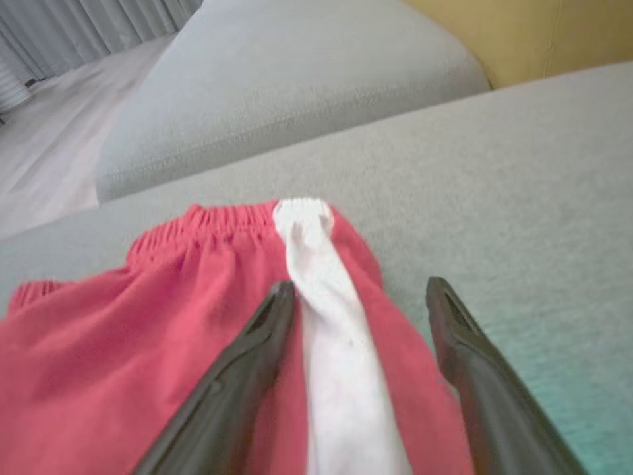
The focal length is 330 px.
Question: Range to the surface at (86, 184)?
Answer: 130.9 cm

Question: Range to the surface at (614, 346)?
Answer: 9.6 cm

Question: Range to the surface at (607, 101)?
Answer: 20.7 cm

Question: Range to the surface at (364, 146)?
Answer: 23.9 cm

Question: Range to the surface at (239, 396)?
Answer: 7.0 cm

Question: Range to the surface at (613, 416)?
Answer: 8.3 cm

